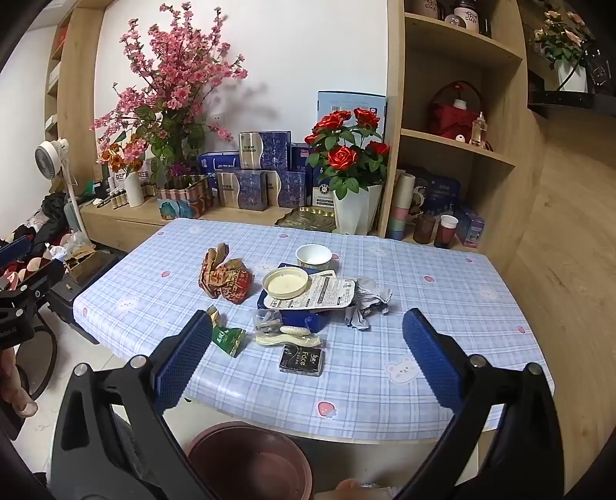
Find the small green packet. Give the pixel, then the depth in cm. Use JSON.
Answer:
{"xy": [228, 339], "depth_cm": 37.7}

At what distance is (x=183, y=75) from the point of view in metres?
0.682

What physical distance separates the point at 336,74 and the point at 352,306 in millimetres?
927

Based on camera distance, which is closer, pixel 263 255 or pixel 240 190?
pixel 263 255

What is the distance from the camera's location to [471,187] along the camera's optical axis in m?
0.830

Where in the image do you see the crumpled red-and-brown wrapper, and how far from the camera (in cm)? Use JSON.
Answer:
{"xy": [225, 279], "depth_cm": 48.0}

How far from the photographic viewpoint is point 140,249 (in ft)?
2.117

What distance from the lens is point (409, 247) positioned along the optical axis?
70.6 cm

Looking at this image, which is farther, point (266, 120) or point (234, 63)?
point (266, 120)

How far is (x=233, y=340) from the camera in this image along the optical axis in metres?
0.378

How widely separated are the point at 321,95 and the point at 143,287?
2.953ft

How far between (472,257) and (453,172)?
1.377ft

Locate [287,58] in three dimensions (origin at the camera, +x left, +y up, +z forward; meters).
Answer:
(0.096, 0.836, 0.807)

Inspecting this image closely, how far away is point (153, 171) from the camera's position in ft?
3.456

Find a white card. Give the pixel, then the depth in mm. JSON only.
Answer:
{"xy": [323, 294], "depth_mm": 415}

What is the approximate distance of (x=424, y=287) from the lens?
539mm

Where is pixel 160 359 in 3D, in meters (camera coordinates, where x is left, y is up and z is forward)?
(0.054, -0.041, 0.067)

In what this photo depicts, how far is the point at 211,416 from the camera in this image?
629 mm

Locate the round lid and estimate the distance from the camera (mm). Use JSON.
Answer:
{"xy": [286, 284], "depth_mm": 471}

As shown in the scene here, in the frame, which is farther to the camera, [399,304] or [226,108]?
[226,108]

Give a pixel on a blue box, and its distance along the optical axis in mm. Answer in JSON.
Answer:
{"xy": [300, 319], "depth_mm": 416}

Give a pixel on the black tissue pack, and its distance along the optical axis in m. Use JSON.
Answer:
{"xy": [301, 360], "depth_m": 0.357}

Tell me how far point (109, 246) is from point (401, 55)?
178.8 centimetres
